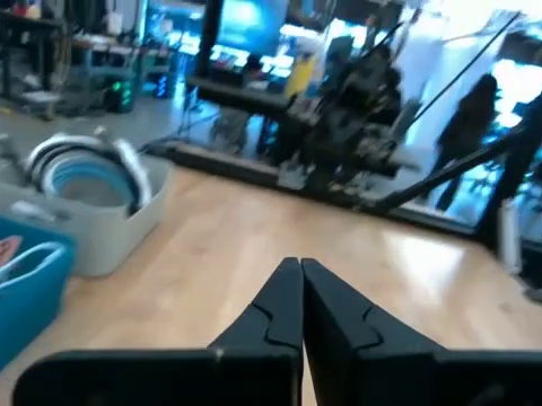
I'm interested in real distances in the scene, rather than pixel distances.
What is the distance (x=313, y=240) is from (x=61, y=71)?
4683 mm

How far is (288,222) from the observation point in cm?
62.6

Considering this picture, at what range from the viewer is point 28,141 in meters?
3.138

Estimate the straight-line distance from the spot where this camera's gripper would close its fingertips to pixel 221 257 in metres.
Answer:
0.370

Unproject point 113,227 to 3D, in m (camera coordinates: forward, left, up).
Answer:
(0.351, 0.153, -0.024)

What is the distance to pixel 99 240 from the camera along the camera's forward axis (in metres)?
0.348

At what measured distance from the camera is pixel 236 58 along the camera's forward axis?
118.3 centimetres

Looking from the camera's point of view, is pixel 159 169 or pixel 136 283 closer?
pixel 136 283

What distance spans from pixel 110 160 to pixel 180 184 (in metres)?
0.239

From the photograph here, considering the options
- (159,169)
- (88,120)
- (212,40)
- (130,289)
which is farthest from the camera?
(88,120)

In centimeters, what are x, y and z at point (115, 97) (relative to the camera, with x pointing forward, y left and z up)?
(473.0, 202.8, 137.8)

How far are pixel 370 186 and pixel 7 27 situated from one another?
15.652ft

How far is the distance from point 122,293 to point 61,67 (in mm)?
4770

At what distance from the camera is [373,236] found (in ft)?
2.178

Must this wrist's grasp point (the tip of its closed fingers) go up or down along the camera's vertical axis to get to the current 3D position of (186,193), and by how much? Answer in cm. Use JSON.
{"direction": "up", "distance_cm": 3.7}

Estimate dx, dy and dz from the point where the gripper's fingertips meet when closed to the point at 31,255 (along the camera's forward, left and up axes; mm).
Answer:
(172, 197, -21)

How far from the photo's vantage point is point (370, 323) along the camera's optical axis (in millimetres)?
67

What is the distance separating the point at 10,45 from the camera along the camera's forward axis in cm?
401.8

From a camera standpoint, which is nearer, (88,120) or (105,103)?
(88,120)

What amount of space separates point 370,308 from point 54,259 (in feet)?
0.915

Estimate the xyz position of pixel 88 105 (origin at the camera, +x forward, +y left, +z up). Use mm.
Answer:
(4470, 2257, 1208)

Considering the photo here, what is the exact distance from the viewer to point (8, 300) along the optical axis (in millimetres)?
235

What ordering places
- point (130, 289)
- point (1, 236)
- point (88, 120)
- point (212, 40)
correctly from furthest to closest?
point (88, 120), point (212, 40), point (130, 289), point (1, 236)

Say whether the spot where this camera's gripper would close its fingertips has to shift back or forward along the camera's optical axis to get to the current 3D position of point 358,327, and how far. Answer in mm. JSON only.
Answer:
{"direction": "back", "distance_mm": 44}

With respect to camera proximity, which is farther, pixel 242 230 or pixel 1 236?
pixel 242 230

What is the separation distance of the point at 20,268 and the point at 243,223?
13.52 inches

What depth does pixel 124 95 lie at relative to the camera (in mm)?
4774
